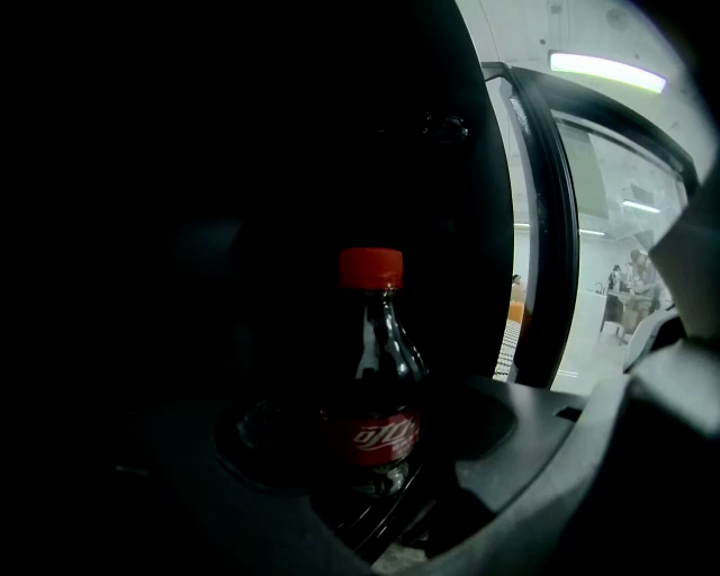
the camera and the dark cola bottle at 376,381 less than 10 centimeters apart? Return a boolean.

true

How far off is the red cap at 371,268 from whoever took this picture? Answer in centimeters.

It's roughly 9.5 centimeters from the lens.

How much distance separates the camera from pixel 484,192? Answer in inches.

The camera is 4.4 inches from pixel 484,192.

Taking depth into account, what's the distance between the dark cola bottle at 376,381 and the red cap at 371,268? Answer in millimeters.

Just about 63 millimeters.

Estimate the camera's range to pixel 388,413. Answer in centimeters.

8.2 centimeters, roughly.

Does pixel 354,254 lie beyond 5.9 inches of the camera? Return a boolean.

false

